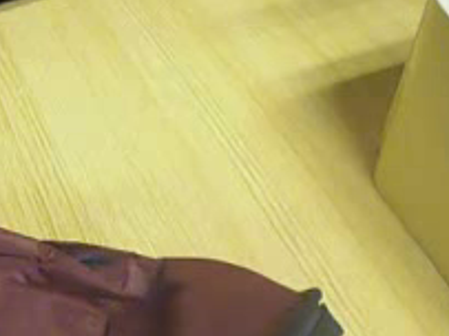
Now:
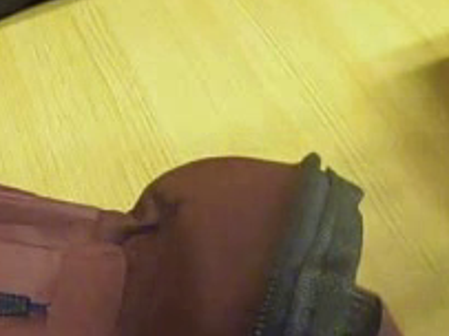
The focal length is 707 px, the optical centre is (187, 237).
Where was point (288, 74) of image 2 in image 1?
[187, 95]
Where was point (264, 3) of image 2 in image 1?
[163, 24]
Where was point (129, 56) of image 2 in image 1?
[24, 74]
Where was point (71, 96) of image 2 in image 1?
out of view
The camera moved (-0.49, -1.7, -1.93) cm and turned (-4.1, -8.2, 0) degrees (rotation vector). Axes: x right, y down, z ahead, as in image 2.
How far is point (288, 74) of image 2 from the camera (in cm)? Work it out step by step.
Match in image 1: (187, 95)
Lens distortion: too large to triangulate
Estimated depth ≈ 52.7 cm
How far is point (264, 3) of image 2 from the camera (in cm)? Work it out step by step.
Match in image 1: (163, 24)
Lens distortion: too large to triangulate
Estimated depth ≈ 56.1 cm
